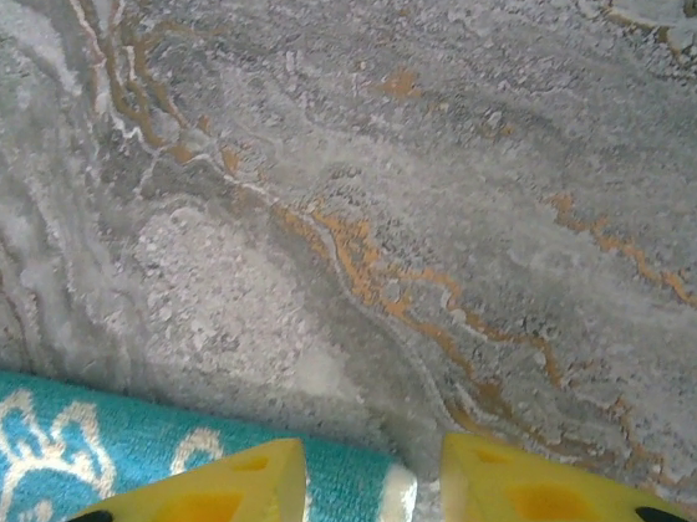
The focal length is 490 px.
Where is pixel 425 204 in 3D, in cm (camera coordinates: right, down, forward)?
(1.8, -1.3, 11.5)

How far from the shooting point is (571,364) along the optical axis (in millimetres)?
105

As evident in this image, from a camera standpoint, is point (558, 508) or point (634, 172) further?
point (634, 172)

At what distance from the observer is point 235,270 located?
0.131m

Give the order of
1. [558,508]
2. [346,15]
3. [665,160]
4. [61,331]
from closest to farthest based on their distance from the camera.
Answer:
[558,508], [665,160], [346,15], [61,331]

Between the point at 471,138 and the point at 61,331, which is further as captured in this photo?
the point at 61,331

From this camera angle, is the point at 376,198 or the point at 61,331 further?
the point at 61,331

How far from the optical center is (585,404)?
104mm

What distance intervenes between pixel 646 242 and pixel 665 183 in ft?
0.042

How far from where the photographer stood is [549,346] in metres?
0.106

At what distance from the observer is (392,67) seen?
0.117 m

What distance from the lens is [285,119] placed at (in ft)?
0.412

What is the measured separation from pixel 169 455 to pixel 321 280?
0.192 feet

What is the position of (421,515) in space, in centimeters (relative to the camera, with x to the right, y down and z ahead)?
(1.8, 6.2, 11.6)

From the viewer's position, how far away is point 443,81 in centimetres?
11.3

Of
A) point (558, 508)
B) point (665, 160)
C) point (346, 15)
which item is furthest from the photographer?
point (346, 15)

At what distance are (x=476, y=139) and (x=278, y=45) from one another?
0.057m

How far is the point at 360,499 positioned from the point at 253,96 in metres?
0.103

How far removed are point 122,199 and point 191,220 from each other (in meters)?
0.024

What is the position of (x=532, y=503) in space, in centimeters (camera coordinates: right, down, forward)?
(2.8, 3.7, 7.1)

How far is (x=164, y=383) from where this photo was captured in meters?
0.138

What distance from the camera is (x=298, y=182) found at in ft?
0.410

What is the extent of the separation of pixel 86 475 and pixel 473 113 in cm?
13.6
